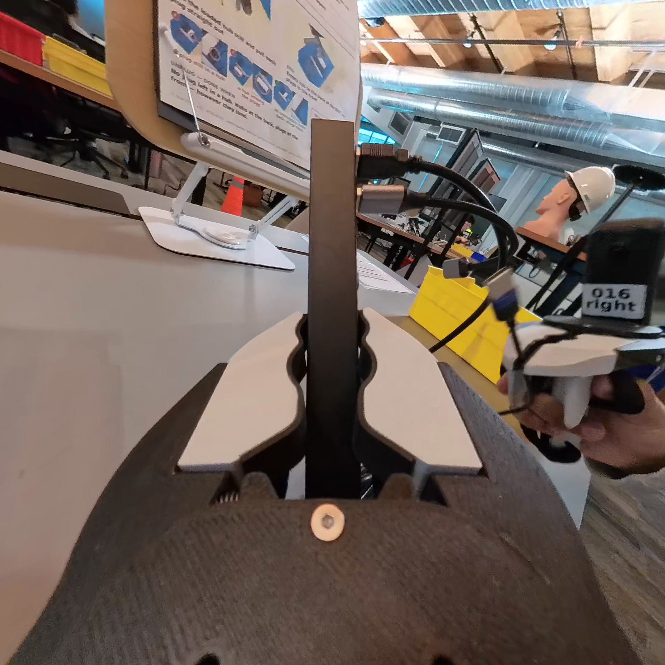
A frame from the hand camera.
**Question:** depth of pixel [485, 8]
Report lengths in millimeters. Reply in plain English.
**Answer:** Pixel [485, 8] is at a depth of 2457 mm.

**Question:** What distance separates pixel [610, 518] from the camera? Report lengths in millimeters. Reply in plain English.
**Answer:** The z-distance from the camera to pixel [610, 518] is 1542 mm.

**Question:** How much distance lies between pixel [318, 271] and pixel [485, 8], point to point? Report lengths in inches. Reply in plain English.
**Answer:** The 3D distance between pixel [318, 271] and pixel [485, 8] comes to 154.0 in.

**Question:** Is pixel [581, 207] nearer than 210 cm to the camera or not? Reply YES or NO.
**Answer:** YES.

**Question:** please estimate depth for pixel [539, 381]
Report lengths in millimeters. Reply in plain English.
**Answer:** Pixel [539, 381] lies at roughly 225 mm from the camera.

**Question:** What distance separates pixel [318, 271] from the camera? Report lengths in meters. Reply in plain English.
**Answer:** Pixel [318, 271] lies at roughly 0.119 m from the camera.

